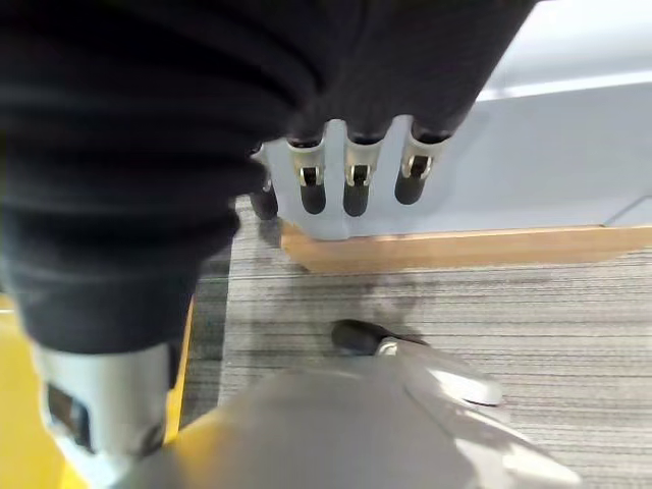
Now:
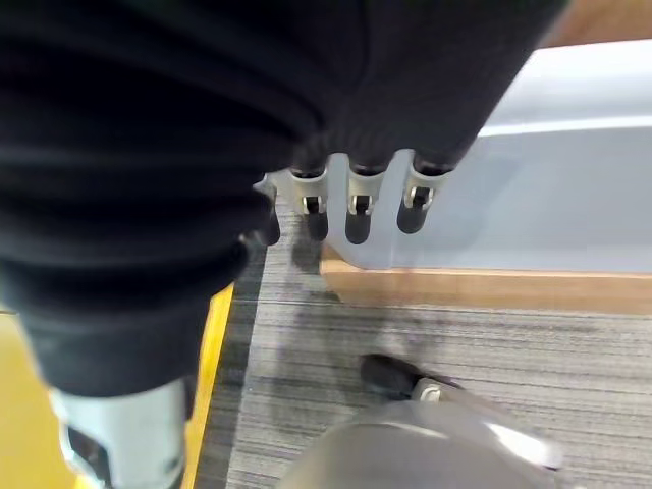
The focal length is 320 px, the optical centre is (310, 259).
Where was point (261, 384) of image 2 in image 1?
[238, 357]
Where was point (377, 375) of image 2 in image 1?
[347, 339]
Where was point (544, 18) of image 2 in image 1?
moved
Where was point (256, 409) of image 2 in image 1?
[235, 380]
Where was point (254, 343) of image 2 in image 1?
[228, 319]
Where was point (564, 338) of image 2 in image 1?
[519, 290]
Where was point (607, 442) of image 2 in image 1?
[560, 383]
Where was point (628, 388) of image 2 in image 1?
[578, 332]
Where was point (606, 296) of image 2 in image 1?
[555, 248]
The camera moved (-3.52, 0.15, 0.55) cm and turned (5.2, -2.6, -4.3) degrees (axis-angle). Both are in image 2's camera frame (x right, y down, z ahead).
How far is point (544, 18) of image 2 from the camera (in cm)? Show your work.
Same point in image 1: it moved, so can't triangulate
Estimated depth: about 5.7 cm
